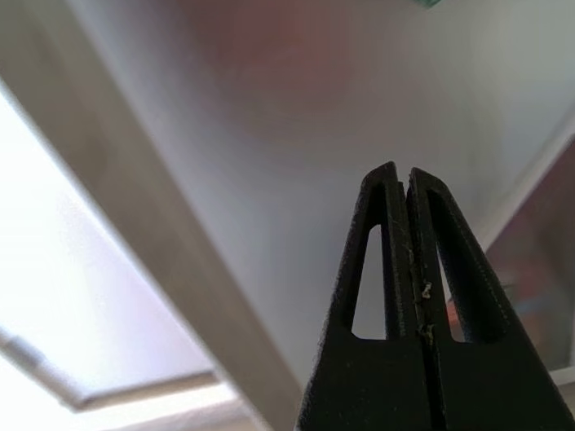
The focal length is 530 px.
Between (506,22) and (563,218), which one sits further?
(563,218)

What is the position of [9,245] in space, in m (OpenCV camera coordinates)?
(-0.532, 0.057, 1.105)

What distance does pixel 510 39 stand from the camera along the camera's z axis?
0.533 meters

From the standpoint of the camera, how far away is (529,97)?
586 millimetres

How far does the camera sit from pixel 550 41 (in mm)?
547

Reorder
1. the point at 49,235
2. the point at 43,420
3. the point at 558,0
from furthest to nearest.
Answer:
the point at 43,420 > the point at 49,235 > the point at 558,0

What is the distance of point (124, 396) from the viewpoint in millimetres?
1472

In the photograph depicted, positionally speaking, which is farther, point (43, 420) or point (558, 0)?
point (43, 420)

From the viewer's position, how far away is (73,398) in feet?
4.859

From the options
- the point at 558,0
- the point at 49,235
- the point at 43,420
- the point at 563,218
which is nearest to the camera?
the point at 558,0

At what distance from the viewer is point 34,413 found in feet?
4.839

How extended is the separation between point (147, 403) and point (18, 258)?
0.551 m

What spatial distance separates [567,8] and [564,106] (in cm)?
12.7

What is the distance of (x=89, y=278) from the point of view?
1172 millimetres

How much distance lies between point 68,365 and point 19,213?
50.2cm

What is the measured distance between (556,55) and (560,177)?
9.06 inches

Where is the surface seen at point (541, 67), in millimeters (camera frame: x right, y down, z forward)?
(289, -170, 567)

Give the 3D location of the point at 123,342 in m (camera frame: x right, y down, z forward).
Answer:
(-0.382, 0.300, 1.330)

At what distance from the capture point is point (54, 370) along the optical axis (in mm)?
1401

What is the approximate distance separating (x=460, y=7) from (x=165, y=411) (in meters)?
1.334

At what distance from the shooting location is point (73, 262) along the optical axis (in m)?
1.141

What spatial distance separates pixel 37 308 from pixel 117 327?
0.555ft

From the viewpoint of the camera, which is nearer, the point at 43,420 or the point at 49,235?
the point at 49,235
